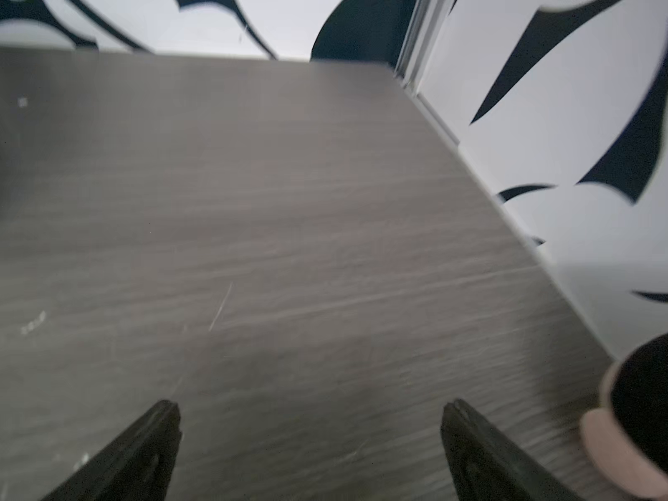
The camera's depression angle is 50°.
